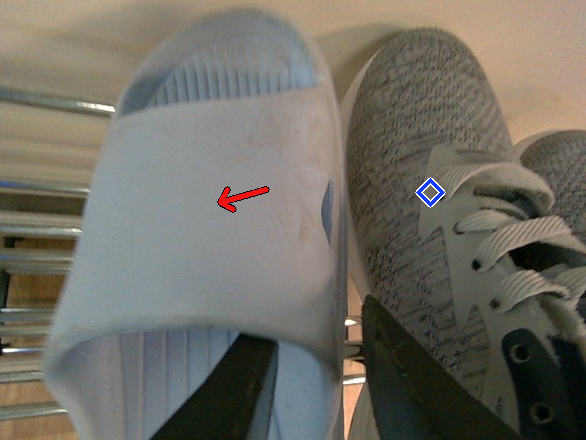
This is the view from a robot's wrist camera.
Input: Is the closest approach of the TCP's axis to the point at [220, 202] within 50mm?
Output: Yes
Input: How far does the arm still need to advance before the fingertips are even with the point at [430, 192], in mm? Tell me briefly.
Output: 46mm or so.
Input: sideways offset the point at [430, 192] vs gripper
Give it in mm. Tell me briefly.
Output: 42mm right or so.
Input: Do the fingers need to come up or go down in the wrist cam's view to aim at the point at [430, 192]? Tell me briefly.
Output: Up, toward the point at [430, 192].
